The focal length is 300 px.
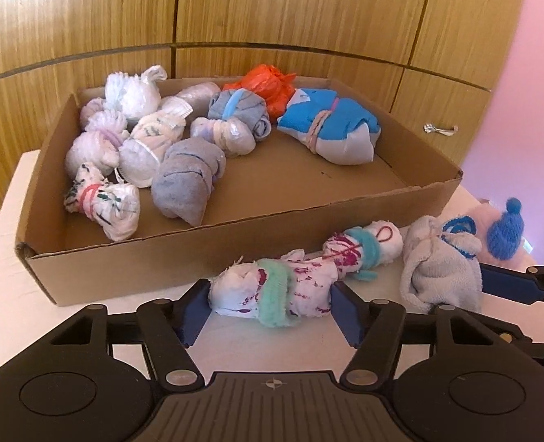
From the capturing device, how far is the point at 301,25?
0.990ft

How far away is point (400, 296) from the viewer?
18.7 cm

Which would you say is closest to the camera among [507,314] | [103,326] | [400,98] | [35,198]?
[103,326]

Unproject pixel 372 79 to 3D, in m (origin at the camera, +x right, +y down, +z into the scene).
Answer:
(0.146, -0.206, 0.393)

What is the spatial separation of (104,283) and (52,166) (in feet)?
0.332

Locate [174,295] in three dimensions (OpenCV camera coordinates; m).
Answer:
(-0.056, 0.043, 0.165)

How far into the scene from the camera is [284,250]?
18.6 centimetres

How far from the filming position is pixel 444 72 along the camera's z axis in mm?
422

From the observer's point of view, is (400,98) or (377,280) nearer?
(377,280)

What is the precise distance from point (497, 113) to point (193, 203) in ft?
2.220

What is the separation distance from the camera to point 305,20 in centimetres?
29.8

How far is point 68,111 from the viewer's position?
229 mm

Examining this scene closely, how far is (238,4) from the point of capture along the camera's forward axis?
0.862ft

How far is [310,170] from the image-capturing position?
267 millimetres

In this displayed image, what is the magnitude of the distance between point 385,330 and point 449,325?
2.1 cm

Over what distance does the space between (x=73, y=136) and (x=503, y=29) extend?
728mm

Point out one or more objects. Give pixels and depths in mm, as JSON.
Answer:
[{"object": "cardboard box", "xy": [234, 235], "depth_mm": 157}, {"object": "wooden cabinet doors", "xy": [70, 3], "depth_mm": 193}]

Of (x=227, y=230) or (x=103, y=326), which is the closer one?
(x=103, y=326)
